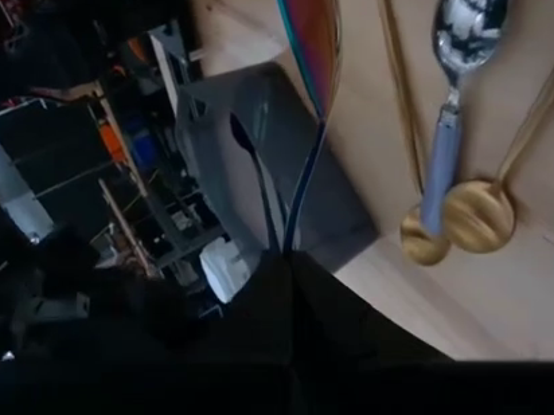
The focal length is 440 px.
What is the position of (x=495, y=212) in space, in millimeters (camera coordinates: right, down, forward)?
(110, 3, 226)

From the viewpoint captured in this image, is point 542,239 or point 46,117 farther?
point 46,117

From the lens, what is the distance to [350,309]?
2.92 inches

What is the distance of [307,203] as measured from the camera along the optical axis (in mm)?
341

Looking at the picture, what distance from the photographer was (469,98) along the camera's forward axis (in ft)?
0.697

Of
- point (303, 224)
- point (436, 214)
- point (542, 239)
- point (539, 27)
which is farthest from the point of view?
point (303, 224)

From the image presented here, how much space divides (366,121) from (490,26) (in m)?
0.119

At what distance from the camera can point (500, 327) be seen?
0.907 ft

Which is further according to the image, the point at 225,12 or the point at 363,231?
the point at 225,12

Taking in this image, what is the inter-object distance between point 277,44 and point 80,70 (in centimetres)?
21.2

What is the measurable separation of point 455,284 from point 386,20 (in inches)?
6.84

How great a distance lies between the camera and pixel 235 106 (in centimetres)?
33.5

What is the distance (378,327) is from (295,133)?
284 millimetres

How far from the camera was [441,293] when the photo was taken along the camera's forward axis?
31.5 cm

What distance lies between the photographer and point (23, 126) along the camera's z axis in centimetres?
392.1

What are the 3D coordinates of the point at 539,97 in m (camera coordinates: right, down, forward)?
(0.108, -0.045, 0.182)

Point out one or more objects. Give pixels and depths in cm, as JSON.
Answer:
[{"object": "thin gold spoons", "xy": [478, 215], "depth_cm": 23.2}]

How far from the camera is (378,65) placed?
0.255m
